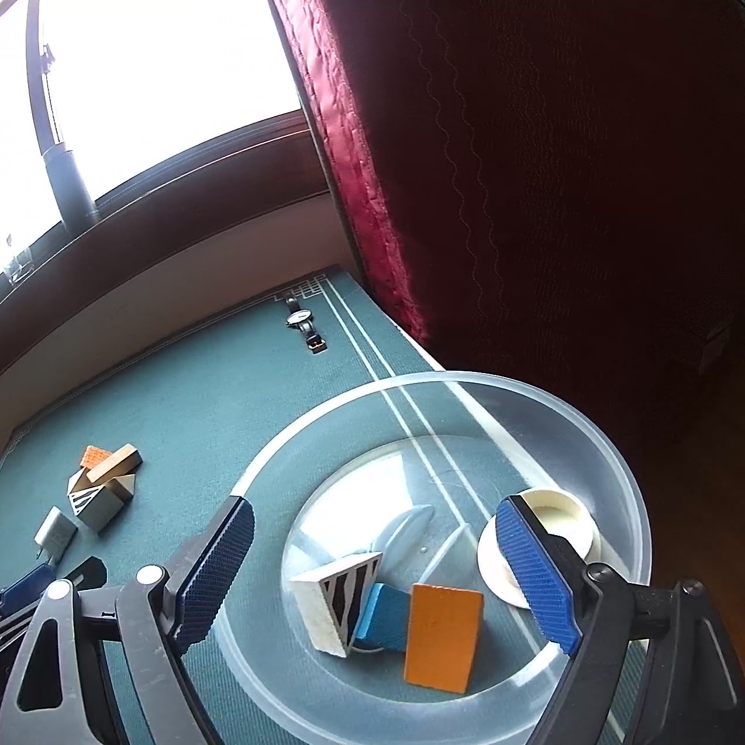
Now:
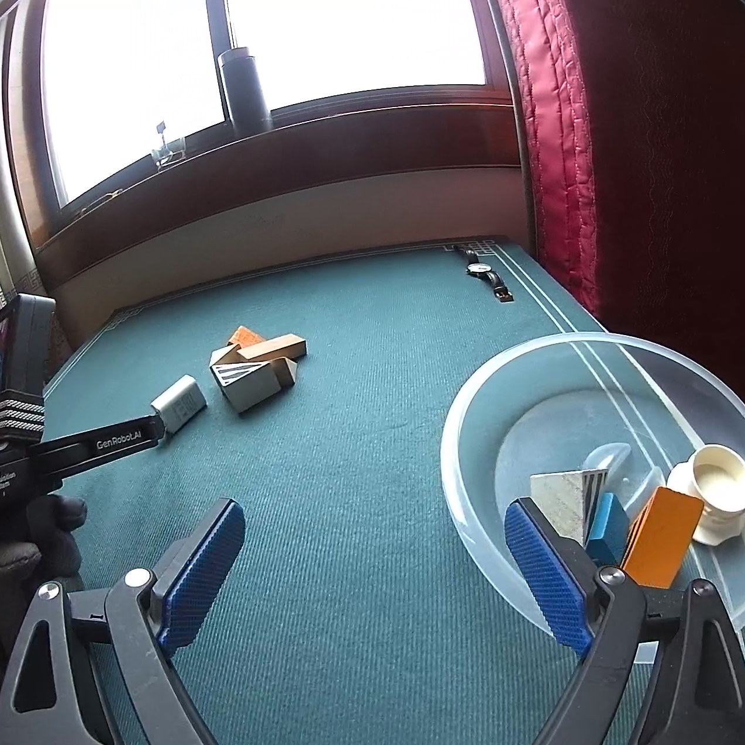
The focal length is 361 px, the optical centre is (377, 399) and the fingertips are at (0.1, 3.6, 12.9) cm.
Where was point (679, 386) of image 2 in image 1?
[504, 410]
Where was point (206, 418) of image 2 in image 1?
[79, 541]
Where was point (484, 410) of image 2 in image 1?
[269, 495]
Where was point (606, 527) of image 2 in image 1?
[369, 625]
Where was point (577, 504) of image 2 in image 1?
[325, 610]
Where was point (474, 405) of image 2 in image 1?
[251, 497]
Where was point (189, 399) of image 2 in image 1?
[61, 528]
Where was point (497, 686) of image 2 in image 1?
out of view
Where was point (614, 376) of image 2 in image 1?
[426, 417]
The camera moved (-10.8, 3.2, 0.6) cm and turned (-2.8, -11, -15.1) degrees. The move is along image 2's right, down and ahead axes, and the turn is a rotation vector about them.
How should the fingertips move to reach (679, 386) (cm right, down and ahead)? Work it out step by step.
In image 1: (504, 410)
Lens distortion: too large to triangulate
Depth by eye ≈ 19.8 cm
Right of the camera ≈ 22.5 cm
Down from the camera ≈ -1.0 cm
From the fingertips = (right, down, depth) - fingertips = (22.5, -1.0, 19.8) - (0.1, 3.6, 12.9) = (22.4, -4.6, 6.9) cm
Between the fingers? no
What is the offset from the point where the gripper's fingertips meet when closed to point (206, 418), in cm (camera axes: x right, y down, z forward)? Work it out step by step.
In image 1: (79, 541)
Lens distortion: too large to triangulate
Depth by eye ≈ 27.6 cm
Right of the camera ≈ -14.2 cm
Down from the camera ≈ 1.6 cm
From the fingertips = (right, down, depth) - fingertips = (-14.2, 1.6, 27.6) - (0.1, 3.6, 12.9) = (-14.3, -2.0, 14.7) cm
Between the fingers? no
